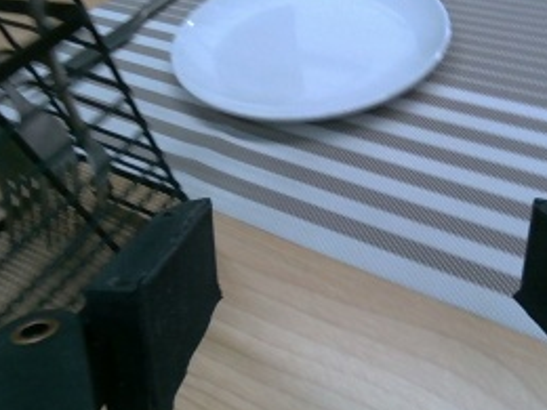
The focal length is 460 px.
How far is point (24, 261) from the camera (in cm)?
24.5
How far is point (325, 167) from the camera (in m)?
0.267
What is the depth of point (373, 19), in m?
0.353
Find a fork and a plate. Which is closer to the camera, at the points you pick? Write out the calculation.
Fork: pixel (45, 137), depth ≈ 19.5 cm
Plate: pixel (310, 38), depth ≈ 34.6 cm
Depths: 19.5 < 34.6
Closer to the camera: fork
